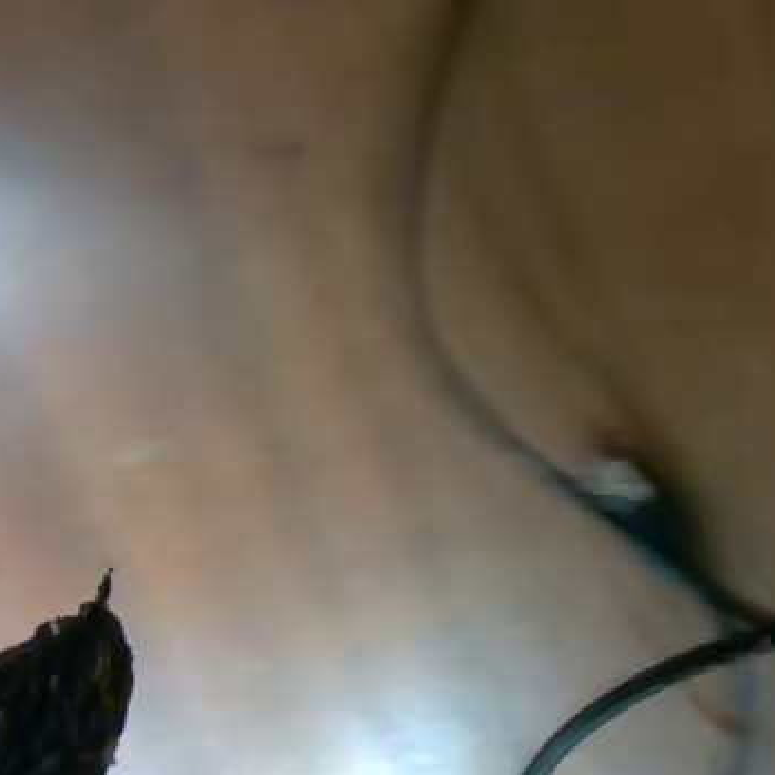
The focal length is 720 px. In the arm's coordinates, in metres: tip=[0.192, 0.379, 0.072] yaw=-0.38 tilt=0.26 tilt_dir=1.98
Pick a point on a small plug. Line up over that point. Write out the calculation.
Small plug: at (631, 489)
Spot straight below the gripper: (550, 451)
Error right in the picture ≈ 0.020 m
Error up in the picture ≈ -0.008 m
Picture right, in the arm's axes = (cos(yaw), sin(yaw)) = (cos(-0.38), sin(-0.38)) = (0.929, -0.371)
Picture up, in the arm's axes = (-sin(yaw), cos(yaw)) = (0.371, 0.929)
Move = error right * picture right + error up * picture up = 0.020 * (0.929, -0.371) + (-0.008) * (0.371, 0.929) = (0.016, -0.015) m
Target = tip + move = (0.192, 0.379) + (0.016, -0.015) = (0.208, 0.364) m
Distance to move = sqrt(0.016^2 + (-0.015)^2) = 0.022 m
Already lined up (within 0.02 m)? 0.022 >= 0.02, so no
